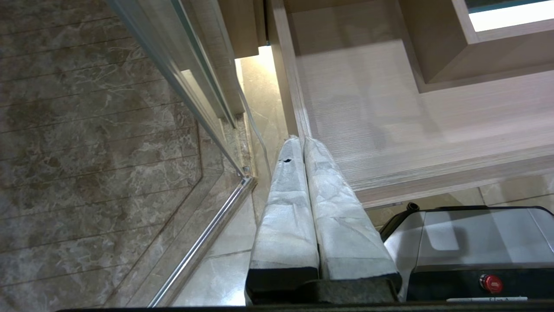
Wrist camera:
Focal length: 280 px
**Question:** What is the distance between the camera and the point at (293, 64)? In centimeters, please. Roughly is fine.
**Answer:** 40 cm.

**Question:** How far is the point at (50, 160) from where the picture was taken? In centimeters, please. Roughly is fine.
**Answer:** 76 cm.

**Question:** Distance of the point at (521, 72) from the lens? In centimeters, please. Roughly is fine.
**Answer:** 53 cm.

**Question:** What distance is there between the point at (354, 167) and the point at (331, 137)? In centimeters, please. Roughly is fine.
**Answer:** 7 cm.

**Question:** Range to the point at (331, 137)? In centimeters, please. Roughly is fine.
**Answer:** 50 cm.

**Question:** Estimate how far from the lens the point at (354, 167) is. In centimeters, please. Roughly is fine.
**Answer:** 49 cm.

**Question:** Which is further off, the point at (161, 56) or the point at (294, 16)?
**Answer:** The point at (294, 16).

